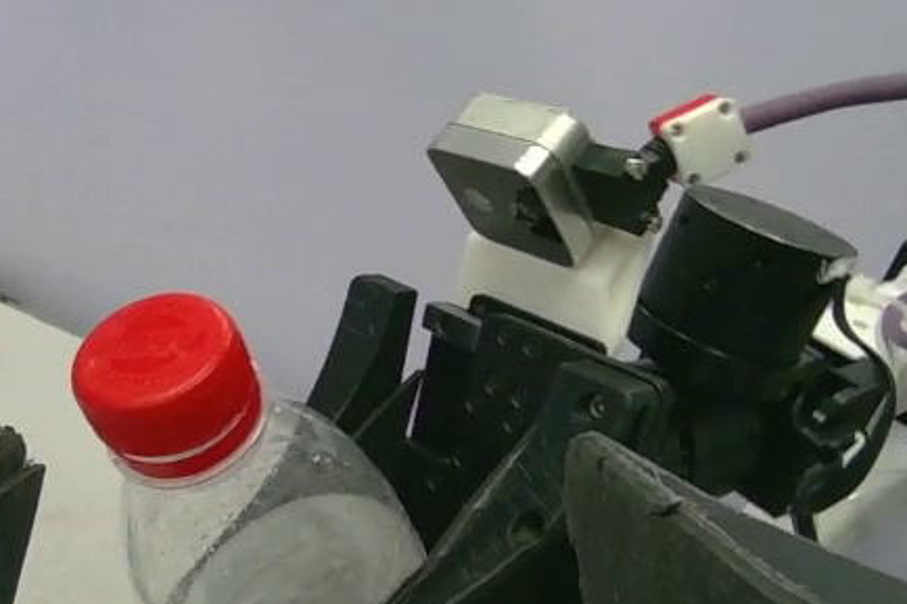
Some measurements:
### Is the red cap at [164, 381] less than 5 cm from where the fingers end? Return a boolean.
true

